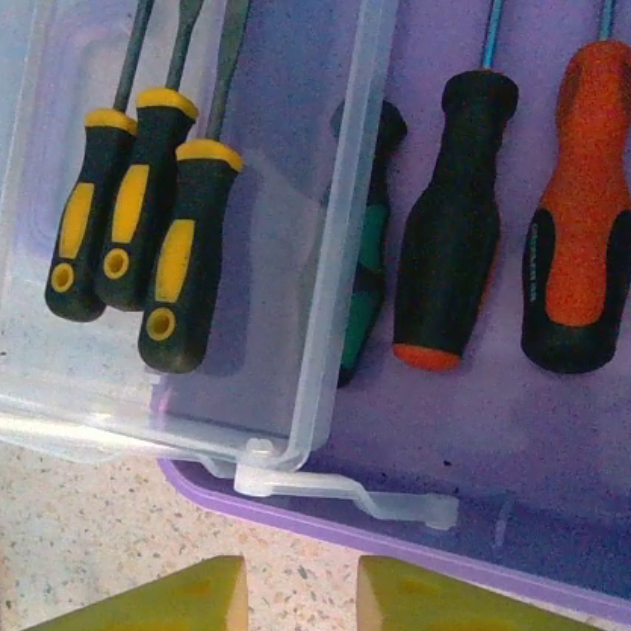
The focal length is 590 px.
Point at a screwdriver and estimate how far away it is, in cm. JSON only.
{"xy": [581, 239], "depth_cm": 16.8}
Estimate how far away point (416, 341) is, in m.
0.186
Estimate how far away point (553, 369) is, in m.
0.181
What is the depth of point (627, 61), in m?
0.178
